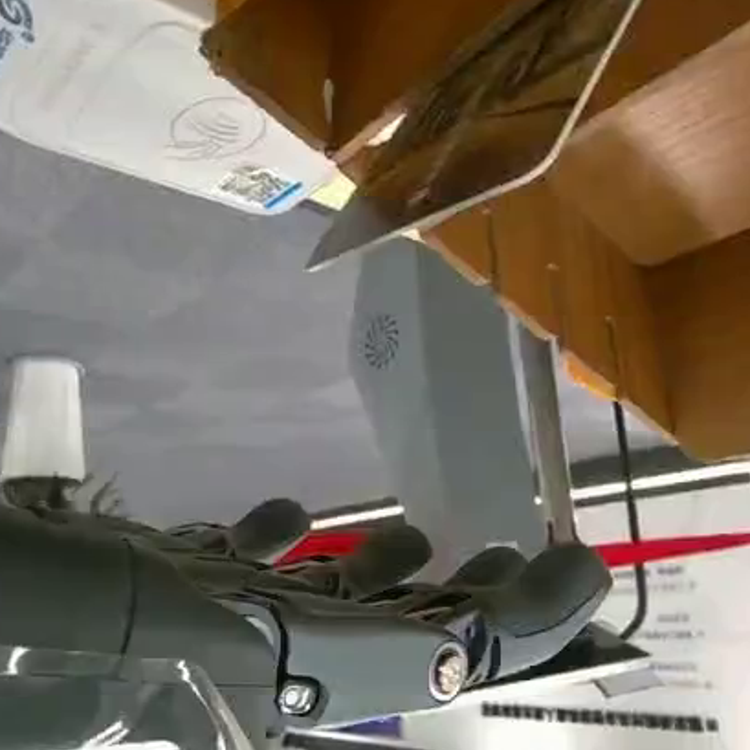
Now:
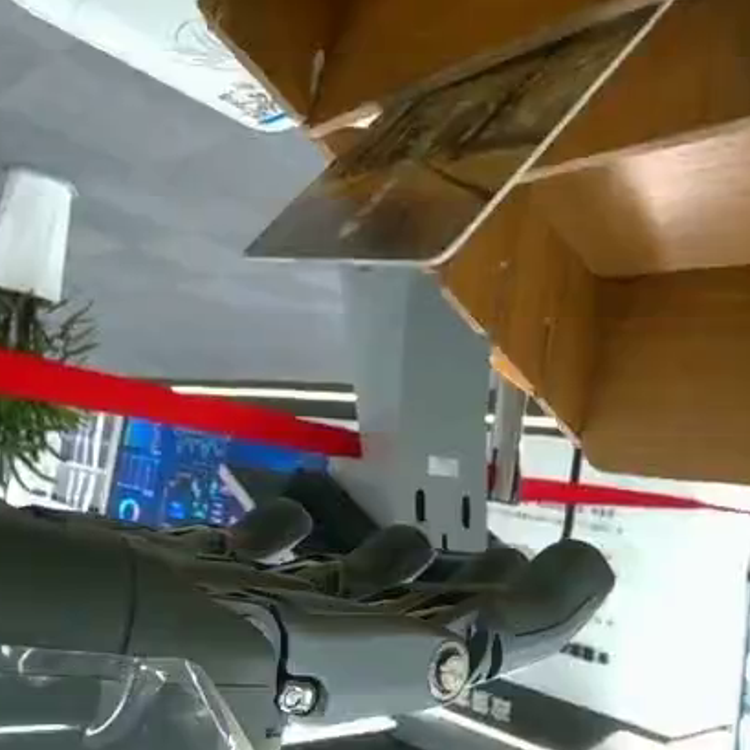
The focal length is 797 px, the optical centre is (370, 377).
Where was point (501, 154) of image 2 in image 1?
[565, 73]
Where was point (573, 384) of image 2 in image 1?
[649, 377]
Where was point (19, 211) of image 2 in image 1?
[30, 396]
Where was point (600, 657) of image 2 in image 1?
[708, 725]
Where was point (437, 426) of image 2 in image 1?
[486, 510]
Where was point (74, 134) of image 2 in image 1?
[71, 313]
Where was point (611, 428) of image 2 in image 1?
[701, 414]
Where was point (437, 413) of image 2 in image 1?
[483, 497]
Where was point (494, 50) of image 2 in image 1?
[517, 2]
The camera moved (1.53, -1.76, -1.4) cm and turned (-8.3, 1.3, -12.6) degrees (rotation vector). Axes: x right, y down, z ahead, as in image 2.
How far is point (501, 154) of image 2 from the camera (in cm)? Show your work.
Match in image 1: (565, 73)
Lens distortion: small
With the camera's turn undone = (565, 73) rotated by (8.3, -1.3, 12.6) degrees = (636, -12)
Shift in y = -12 - 154 = -166 px
Pixels from centre = -12 - 377 = -389 px
Depth = (focal length * move down - pixels from centre * move ahead) / shift = (797 * (-1.76) - (-389) * (-1.4)) / (-166) = (-1402.72 - 544.6) / (-166) = -1947.32 / (-166) = 11.7 cm
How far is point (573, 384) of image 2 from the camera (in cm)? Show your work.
Match in image 1: (649, 377)
Lens distortion: small
With the camera's turn undone = (649, 377) rotated by (8.3, -1.3, 12.6) degrees = (636, 321)
Shift in x = 636 - 573 = 63 px
Pixels from centre = 636 - 370 = 266 px
Depth = (focal length * move right - pixels from centre * move ahead) / shift = (797 * 1.53 - 266 * (-1.4)) / 63 = (1219.41 - (-372.4)) / 63 = 1591.81 / 63 = 25.3 cm
